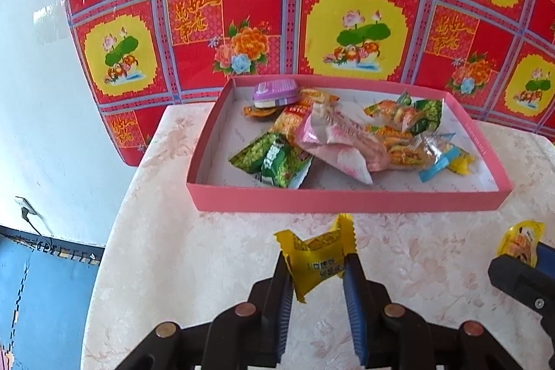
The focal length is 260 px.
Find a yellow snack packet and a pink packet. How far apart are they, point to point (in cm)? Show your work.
Yellow snack packet: pixel (313, 260), depth ≈ 10.6 cm
Pink packet: pixel (327, 134), depth ≈ 18.0 cm
Offset across the image ≈ 6.9 cm
Depth offset = 18.0 - 10.6 = 7.4 cm
Distance = √(offset across the image² + depth offset²) = √(6.9² + 7.4²) = 10.1 cm
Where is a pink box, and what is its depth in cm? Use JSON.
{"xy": [220, 140], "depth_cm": 24.7}
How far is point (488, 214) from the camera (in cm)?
21.5
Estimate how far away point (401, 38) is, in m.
0.253
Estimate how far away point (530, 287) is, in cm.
8.8
